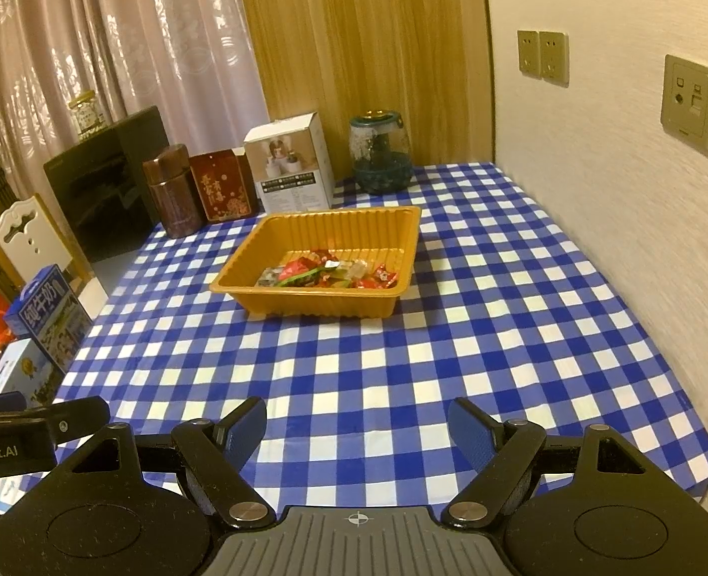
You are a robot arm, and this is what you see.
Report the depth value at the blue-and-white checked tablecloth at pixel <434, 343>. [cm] 44.0 cm
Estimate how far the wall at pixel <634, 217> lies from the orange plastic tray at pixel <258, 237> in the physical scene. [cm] 57.0 cm
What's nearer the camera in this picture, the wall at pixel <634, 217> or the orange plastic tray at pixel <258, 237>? the wall
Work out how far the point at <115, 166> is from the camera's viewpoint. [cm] 85.7 cm
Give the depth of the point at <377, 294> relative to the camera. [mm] 426 mm
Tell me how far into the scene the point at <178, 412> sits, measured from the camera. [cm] 41.2 cm
